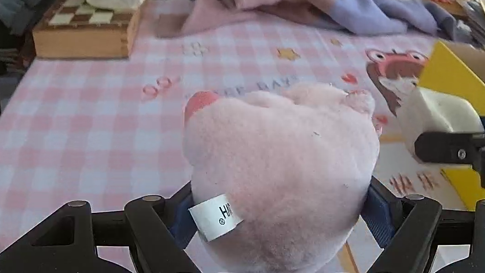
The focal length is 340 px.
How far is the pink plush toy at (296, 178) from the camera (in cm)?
12.0
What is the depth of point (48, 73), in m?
0.382
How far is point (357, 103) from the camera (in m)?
0.139
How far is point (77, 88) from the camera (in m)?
0.372
